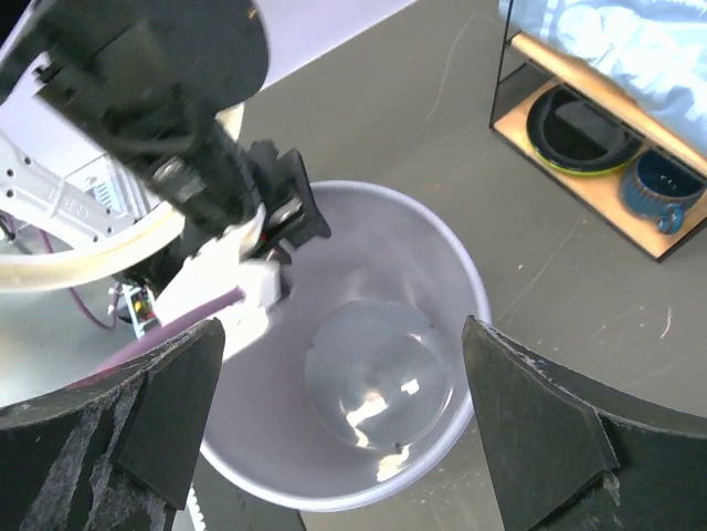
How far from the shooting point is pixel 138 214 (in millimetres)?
734

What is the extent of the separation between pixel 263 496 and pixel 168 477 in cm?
22.0

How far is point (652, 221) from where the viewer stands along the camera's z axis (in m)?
0.540

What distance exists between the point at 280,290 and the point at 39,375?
0.659 m

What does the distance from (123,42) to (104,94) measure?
0.101ft

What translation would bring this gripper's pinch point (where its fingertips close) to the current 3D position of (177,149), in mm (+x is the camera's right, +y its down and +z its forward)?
(-80, -77, 56)

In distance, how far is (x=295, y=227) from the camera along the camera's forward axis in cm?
24.1

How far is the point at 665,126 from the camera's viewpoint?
1.373ft

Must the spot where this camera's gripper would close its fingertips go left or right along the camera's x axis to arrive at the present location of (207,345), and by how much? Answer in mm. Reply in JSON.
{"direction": "left", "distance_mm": 41}

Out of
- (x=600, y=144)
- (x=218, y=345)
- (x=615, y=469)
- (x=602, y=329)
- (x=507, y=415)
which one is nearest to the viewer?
(x=615, y=469)

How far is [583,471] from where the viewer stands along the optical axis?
0.074 meters

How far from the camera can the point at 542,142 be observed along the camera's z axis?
1.946 feet

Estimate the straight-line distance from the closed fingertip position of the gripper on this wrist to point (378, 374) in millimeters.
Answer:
429

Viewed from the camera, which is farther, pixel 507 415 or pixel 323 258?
pixel 323 258

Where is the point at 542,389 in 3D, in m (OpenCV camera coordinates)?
(0.039, 0.025, 0.089)

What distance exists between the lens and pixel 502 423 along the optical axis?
11.2cm

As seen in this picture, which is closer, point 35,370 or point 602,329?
point 602,329

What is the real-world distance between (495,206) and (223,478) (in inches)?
20.39

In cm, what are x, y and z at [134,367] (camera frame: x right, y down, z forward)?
(-5.0, 2.2, 9.8)

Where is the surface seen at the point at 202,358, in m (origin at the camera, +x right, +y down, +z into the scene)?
(-0.044, 0.026, 0.127)

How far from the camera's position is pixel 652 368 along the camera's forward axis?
1.652ft

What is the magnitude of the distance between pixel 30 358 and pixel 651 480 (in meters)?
0.840

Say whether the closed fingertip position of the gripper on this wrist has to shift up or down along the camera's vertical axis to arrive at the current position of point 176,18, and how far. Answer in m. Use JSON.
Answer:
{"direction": "up", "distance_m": 0.107}

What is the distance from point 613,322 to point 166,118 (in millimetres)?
546

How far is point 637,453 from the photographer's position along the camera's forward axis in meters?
0.061

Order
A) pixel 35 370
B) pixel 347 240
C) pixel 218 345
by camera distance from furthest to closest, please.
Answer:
1. pixel 35 370
2. pixel 347 240
3. pixel 218 345

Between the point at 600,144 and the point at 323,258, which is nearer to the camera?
the point at 323,258
